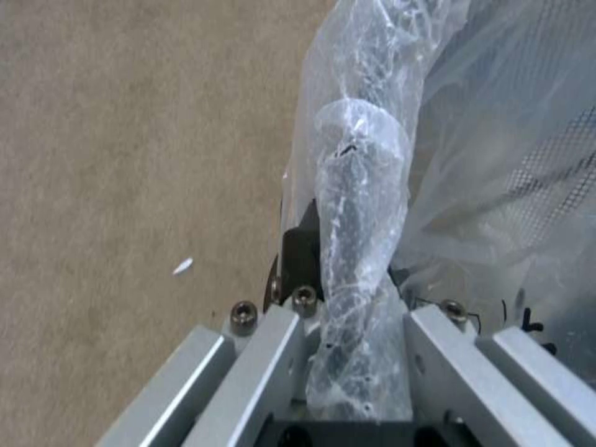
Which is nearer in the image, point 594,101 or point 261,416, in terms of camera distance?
point 261,416

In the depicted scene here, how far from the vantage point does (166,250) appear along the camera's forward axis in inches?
16.42

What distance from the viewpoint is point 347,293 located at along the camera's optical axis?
9.2 cm

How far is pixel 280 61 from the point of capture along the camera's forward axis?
54.1 centimetres

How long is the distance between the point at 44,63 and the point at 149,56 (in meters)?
0.183

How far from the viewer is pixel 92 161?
45.6cm

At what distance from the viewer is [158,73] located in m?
0.517

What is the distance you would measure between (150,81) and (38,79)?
194 millimetres

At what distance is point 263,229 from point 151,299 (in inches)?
6.52

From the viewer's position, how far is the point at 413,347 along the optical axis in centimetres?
8.8

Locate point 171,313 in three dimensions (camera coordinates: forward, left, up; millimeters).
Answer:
(392, 167, -88)

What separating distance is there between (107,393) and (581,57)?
486mm

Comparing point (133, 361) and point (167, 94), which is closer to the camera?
point (133, 361)

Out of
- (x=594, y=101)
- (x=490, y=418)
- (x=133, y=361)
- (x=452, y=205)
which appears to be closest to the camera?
(x=490, y=418)

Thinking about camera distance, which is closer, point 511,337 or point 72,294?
point 511,337

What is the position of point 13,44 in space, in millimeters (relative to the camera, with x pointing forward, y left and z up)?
(530, 514, 242)

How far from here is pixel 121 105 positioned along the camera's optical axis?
49.1 cm

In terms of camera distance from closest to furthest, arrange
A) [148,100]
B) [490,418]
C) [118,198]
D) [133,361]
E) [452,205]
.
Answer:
[490,418]
[452,205]
[133,361]
[118,198]
[148,100]

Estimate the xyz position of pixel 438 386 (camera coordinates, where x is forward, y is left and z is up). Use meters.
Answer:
(0.078, -0.037, -0.032)

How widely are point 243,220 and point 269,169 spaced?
0.250 feet

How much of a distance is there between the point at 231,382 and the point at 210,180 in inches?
16.23

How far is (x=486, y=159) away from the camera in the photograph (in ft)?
0.654

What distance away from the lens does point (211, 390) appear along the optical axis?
0.251 ft
